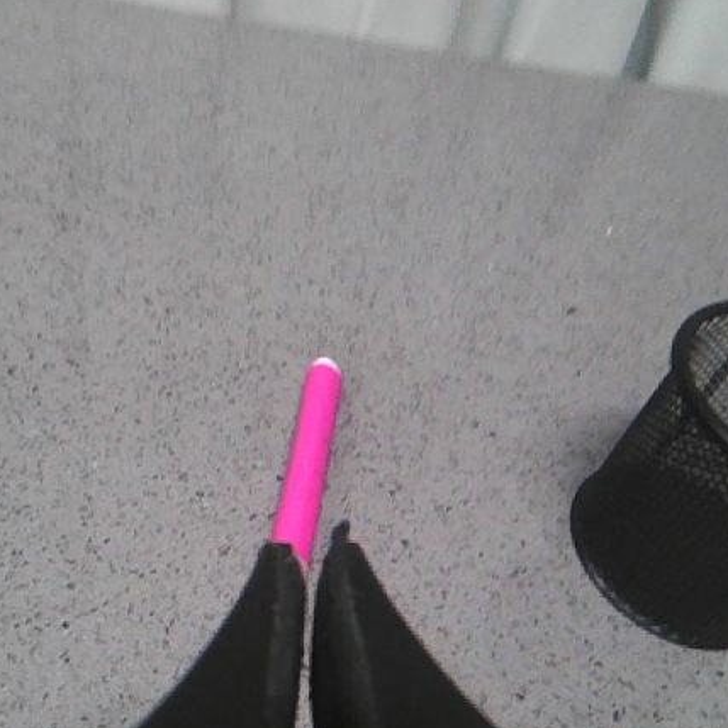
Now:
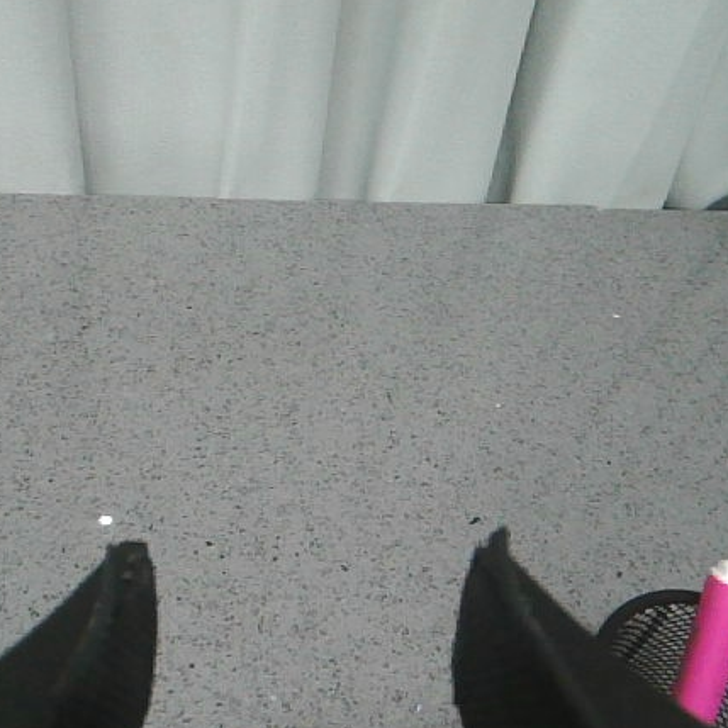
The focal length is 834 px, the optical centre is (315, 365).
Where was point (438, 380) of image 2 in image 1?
[550, 205]
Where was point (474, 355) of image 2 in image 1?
[589, 191]
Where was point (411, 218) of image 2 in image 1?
[541, 77]
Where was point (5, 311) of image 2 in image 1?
[148, 90]
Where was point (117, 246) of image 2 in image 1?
[255, 59]
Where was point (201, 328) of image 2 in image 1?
[324, 130]
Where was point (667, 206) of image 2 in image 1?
out of view
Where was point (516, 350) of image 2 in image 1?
[633, 194]
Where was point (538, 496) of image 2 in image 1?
[638, 307]
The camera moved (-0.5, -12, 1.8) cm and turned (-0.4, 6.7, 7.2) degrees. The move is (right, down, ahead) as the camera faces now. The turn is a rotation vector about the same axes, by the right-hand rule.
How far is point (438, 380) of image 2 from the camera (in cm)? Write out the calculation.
Match in image 1: (550, 205)
Lens distortion: small
Corrected for the turn = (550, 205) rotated by (0.4, -6.7, -7.2) degrees = (427, 181)
Parallax in y = 181 - 380 = -199 px
Pixels from centre = 181 - 365 = -184 px
Depth = (focal length · move down - pixels from centre · move ahead) / parallax = (834 · (-12) - (-184) · 1.8) / (-199) = (-10008 - (-331.2)) / (-199) = -9676.8 / (-199) = 48.6 cm
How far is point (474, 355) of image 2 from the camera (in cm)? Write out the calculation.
Match in image 1: (589, 191)
Lens distortion: small
Corrected for the turn = (589, 191) rotated by (0.4, -6.7, -7.2) degrees = (462, 164)
Parallax in y = 164 - 355 = -191 px
Pixels from centre = 164 - 365 = -201 px
Depth = (focal length · move down - pixels from centre · move ahead) / parallax = (834 · (-12) - (-201) · 1.8) / (-191) = (-10008 - (-361.8)) / (-191) = -9646.2 / (-191) = 50.5 cm
